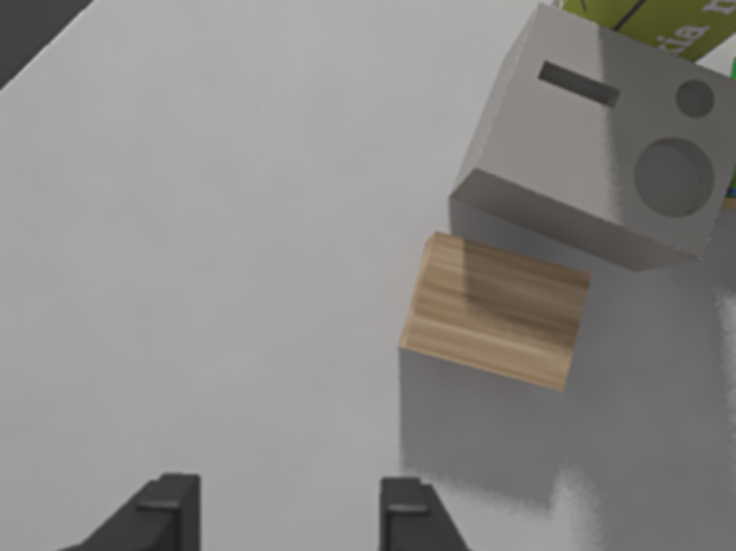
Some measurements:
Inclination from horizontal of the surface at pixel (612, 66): 0 deg
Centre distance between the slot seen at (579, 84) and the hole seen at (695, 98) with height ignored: 4.6 centimetres
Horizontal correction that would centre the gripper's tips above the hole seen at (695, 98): 19.8 centimetres
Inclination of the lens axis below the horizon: 84 deg
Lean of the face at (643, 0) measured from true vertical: 0 deg
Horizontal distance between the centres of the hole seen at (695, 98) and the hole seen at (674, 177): 3.2 centimetres
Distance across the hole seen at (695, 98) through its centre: 1.6 centimetres
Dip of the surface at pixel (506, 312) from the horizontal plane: 0 deg
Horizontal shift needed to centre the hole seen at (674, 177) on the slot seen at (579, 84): 5.1 centimetres
